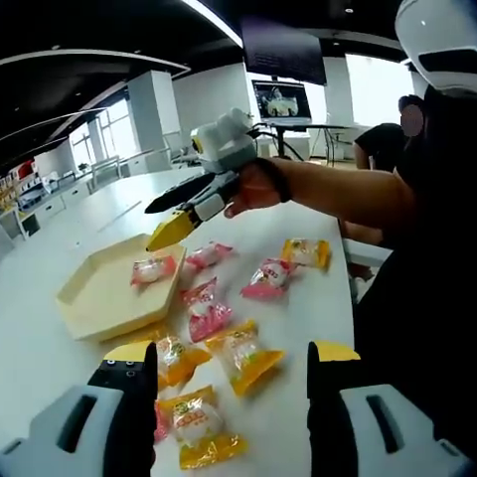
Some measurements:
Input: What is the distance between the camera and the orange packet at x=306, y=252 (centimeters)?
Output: Maybe 25.8 centimeters.
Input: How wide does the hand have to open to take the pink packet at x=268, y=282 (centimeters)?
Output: Maybe 3.9 centimeters.
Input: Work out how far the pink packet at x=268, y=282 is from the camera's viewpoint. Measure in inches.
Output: Estimated at 8.8 inches.
